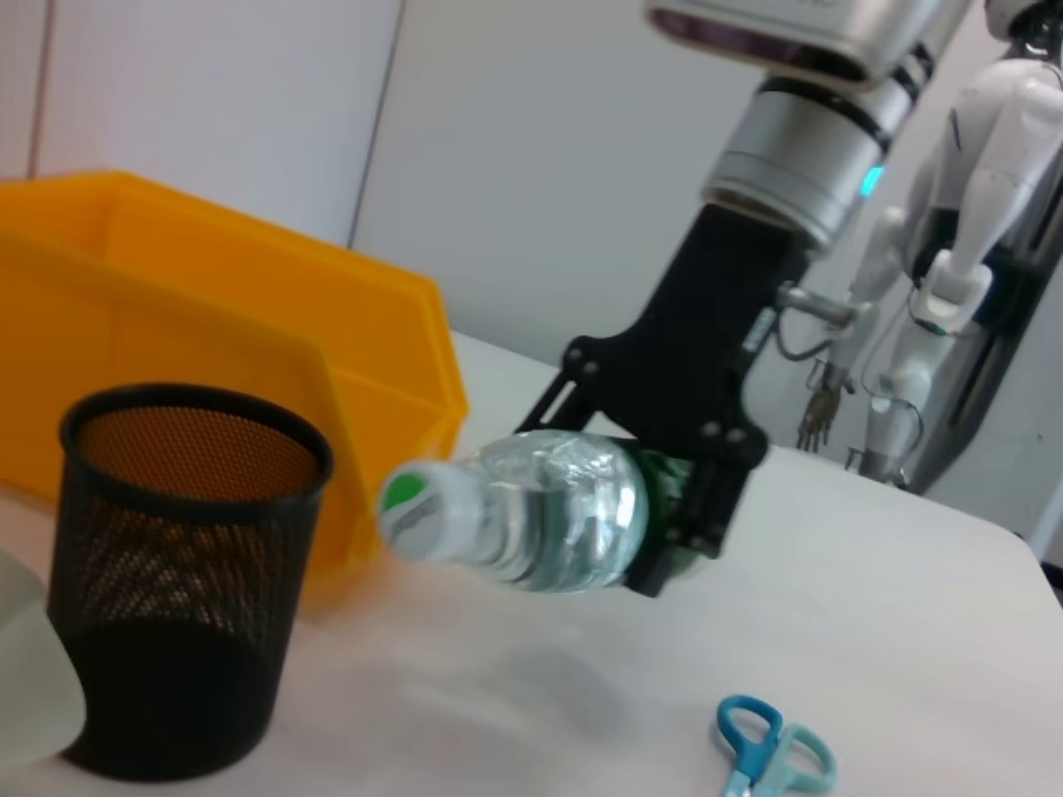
(1) How far away from the viewer does the holder near (166, 600) sit, in metres? Roughly is fine.
Solution: 0.30
(2) The bottle near (524, 508) less wide than 0.04 metres? Answer yes or no.
Solution: No
(3) How much distance separates the camera from the yellow trash can near (218, 316), in metres? Roughly is fine.
Solution: 0.39
